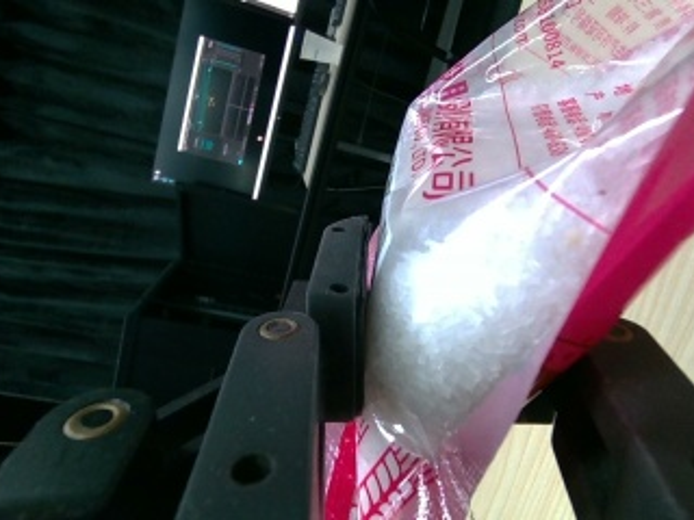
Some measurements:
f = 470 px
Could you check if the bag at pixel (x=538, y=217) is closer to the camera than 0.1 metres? yes
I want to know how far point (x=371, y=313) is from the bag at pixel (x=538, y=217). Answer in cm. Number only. 3.4
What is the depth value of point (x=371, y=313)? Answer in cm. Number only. 8.4
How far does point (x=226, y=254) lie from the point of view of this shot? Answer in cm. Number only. 206.9
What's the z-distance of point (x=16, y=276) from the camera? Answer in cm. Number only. 239.1
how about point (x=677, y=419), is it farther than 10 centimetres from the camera no
